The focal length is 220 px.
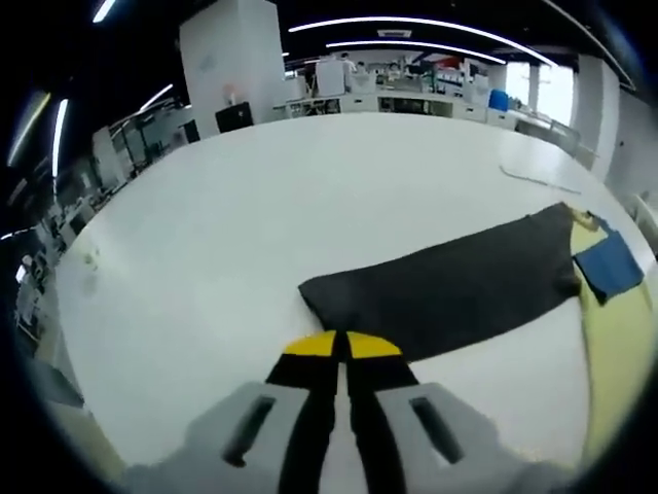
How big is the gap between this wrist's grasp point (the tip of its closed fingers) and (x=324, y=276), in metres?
0.077

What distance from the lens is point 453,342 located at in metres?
0.137

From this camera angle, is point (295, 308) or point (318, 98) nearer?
point (295, 308)

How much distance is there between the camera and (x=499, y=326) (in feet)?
0.448

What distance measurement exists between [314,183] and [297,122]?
2.102 ft

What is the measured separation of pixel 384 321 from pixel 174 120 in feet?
16.972

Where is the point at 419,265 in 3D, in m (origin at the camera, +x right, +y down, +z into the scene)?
(0.077, 0.020, 0.194)

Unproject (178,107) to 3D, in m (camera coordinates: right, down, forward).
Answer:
(-2.168, -1.840, 1.895)

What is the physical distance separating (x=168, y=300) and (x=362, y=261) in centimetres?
23.1

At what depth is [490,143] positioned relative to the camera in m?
0.500

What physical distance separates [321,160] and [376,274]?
0.321 metres

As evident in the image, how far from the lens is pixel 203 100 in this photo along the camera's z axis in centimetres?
179.2

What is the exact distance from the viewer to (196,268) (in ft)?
0.747

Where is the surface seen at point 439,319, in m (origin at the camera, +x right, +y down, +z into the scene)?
(0.079, 0.059, 0.149)

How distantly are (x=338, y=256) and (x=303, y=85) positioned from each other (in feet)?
8.213

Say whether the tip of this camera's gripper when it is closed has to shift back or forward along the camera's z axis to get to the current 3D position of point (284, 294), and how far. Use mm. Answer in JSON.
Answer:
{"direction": "forward", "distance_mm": 67}

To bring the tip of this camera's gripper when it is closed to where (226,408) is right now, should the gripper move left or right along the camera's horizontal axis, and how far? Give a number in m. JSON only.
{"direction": "left", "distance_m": 0.032}

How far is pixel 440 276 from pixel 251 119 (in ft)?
8.004

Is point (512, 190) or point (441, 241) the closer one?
point (441, 241)

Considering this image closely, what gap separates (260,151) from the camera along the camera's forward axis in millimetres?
547

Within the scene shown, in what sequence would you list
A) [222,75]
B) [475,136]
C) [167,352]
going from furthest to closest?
[222,75], [475,136], [167,352]

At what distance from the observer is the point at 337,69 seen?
1.681 metres

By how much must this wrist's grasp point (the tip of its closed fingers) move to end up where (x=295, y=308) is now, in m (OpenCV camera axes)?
(-0.035, 0.005, 0.056)

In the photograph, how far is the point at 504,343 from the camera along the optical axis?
126 mm

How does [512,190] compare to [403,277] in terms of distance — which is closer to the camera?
[403,277]

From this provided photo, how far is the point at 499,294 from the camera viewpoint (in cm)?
15.6

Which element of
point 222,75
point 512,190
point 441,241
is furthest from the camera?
point 222,75
